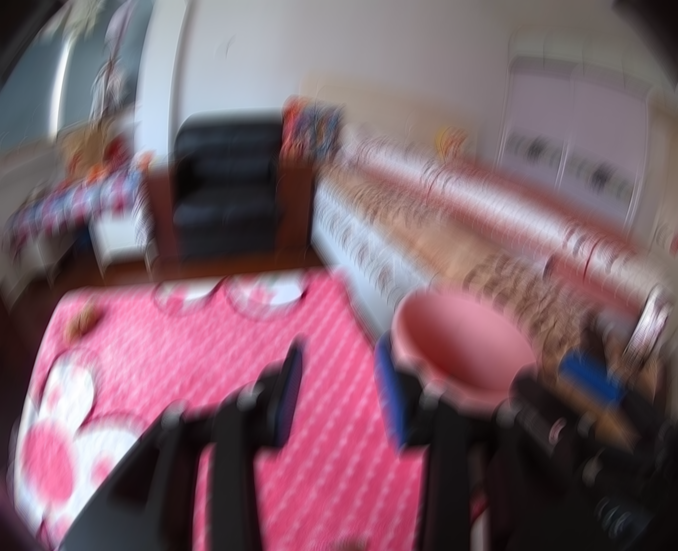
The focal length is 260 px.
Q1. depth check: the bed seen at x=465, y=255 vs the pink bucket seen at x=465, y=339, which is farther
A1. bed

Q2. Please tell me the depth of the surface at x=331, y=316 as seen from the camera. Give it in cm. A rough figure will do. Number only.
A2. 35

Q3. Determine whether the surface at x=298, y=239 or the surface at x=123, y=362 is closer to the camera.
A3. surface at x=123, y=362

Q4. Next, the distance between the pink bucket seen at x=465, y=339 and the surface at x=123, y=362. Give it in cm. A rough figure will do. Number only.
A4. 52

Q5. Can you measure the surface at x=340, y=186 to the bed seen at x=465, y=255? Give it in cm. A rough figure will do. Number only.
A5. 64

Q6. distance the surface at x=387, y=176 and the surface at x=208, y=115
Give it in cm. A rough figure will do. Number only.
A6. 134

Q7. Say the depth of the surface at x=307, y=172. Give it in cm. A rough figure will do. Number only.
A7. 122

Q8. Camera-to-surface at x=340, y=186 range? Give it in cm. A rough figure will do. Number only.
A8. 103

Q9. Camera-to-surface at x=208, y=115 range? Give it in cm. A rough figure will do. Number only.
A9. 139

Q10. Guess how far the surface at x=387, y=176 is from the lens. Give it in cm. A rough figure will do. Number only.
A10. 111

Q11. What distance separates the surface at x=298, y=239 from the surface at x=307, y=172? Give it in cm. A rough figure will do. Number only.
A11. 37

